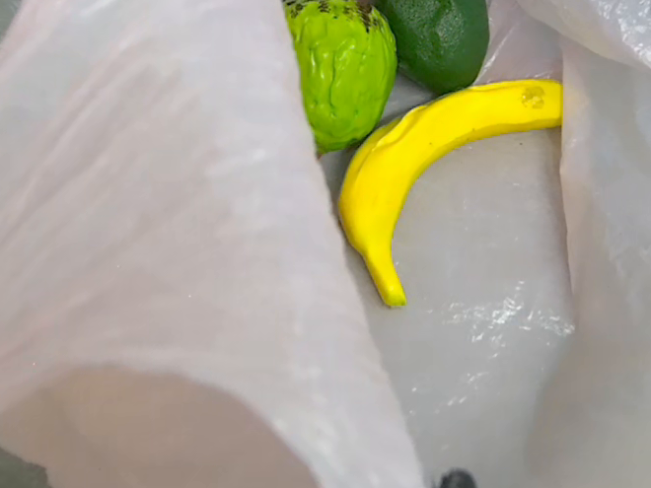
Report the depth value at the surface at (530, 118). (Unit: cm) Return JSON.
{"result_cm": 33.8}

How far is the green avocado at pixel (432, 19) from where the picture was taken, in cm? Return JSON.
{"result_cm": 32.2}

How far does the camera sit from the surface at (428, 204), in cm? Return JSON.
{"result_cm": 34.2}

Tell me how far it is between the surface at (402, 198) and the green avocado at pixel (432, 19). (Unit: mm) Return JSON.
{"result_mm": 87}

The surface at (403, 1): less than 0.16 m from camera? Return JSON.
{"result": false}

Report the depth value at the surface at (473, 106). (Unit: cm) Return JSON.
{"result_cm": 33.3}

